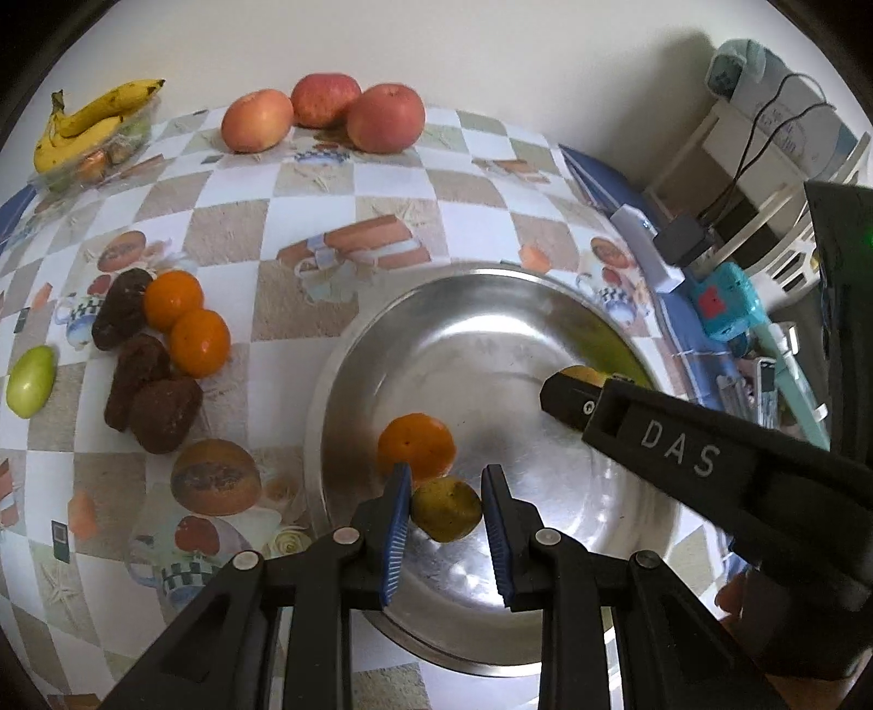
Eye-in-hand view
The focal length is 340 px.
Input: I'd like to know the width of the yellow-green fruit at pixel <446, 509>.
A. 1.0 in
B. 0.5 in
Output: A
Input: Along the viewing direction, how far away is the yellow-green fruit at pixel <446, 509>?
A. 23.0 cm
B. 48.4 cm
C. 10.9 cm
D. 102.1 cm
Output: C
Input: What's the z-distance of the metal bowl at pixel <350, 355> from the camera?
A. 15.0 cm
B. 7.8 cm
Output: A
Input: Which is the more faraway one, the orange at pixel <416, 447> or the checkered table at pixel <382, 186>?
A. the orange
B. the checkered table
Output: B
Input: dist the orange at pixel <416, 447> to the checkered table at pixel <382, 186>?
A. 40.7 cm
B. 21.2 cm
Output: B
